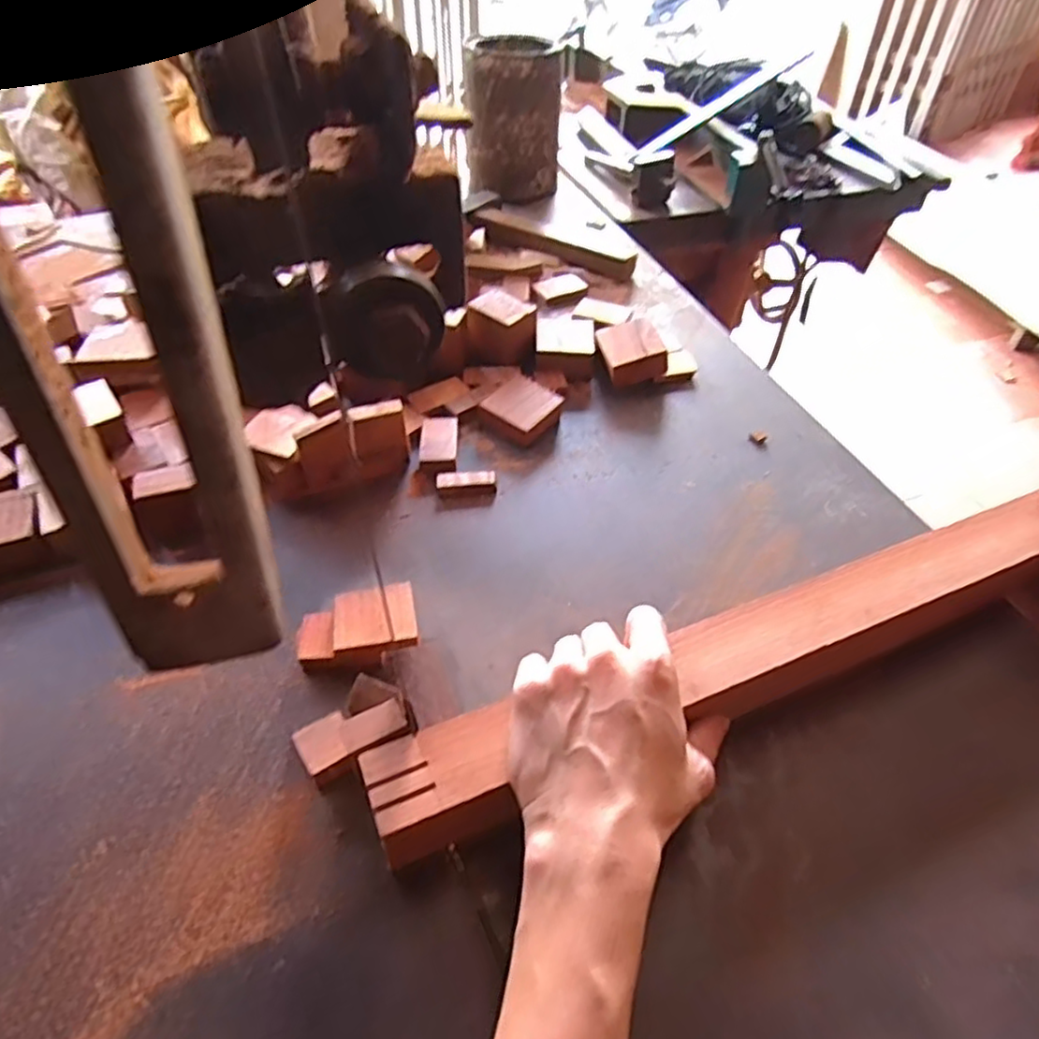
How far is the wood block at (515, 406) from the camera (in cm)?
60.4
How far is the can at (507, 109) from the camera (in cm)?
91.4
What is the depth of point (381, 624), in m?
0.431
